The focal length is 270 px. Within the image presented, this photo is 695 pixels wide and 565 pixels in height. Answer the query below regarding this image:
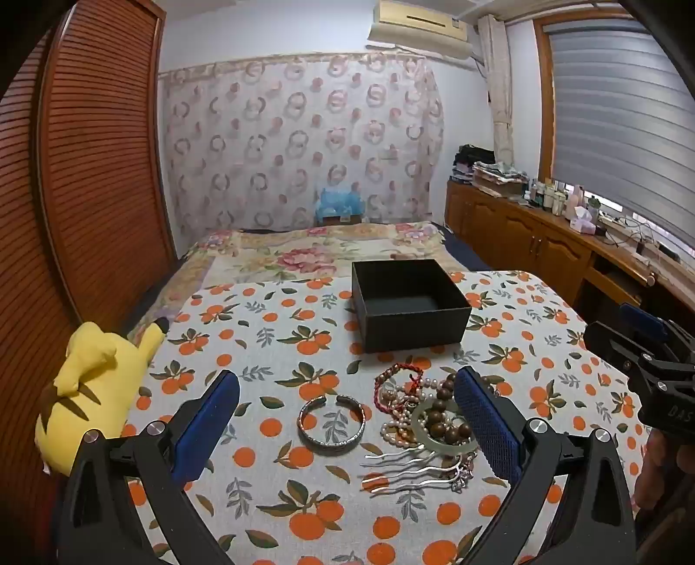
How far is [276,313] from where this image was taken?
376 mm

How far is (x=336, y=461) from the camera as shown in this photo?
0.649ft

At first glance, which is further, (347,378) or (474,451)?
(347,378)

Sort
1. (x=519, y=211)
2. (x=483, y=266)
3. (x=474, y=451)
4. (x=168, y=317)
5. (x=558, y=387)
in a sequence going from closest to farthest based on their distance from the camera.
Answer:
(x=474, y=451) → (x=558, y=387) → (x=168, y=317) → (x=483, y=266) → (x=519, y=211)

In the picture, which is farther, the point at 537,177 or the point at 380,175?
the point at 380,175

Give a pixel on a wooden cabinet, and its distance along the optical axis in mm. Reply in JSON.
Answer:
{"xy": [542, 244], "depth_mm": 1218}

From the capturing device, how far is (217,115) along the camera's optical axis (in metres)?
1.55

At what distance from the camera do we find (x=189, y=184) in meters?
1.79

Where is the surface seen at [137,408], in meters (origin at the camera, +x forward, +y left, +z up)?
(0.217, 0.241, -0.130)

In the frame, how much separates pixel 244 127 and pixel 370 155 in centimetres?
104.4

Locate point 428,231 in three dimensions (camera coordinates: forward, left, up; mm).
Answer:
(1493, -476, 378)

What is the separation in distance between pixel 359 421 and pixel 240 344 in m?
0.18

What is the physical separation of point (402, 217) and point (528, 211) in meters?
1.12

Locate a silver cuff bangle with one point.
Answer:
(332, 420)

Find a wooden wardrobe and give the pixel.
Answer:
(86, 174)

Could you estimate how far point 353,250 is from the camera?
128.7 centimetres

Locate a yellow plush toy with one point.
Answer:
(96,383)

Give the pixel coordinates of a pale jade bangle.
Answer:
(439,439)

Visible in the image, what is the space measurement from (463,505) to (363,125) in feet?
7.43

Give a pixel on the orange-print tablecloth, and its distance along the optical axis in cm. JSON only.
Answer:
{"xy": [269, 347], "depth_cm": 31.8}

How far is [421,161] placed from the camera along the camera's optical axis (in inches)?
78.57

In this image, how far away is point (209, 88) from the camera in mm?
1406

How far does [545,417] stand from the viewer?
21.1cm
